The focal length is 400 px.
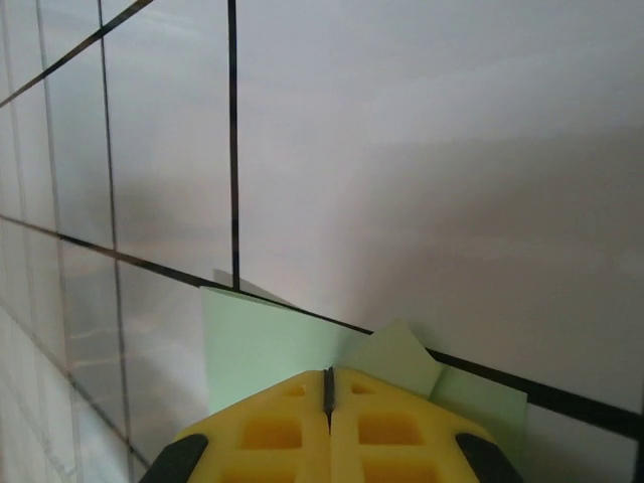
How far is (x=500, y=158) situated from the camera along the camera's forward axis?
0.214 feet

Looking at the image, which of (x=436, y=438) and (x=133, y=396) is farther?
(x=133, y=396)

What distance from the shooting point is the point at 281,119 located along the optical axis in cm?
10.0

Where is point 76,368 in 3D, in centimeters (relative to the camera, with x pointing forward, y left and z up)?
(25.7, 16.0, -8.0)

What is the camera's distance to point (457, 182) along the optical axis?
7.1cm

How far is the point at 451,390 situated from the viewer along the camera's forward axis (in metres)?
0.074

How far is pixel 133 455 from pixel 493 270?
8.24 inches

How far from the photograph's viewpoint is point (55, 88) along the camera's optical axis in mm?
229

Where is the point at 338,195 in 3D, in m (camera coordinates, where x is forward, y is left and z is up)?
(0.090, -0.004, 0.011)

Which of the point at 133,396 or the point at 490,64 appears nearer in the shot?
the point at 490,64

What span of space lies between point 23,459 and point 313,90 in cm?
56.7

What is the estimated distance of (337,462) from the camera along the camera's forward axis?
5.6 centimetres

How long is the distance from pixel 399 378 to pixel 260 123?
0.073 metres

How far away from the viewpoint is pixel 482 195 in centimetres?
6.8

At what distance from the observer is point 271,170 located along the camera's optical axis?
0.105 metres

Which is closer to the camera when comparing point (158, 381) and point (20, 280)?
point (158, 381)

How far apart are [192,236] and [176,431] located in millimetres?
84

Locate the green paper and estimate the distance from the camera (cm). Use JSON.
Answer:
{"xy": [261, 342], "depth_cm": 11.4}
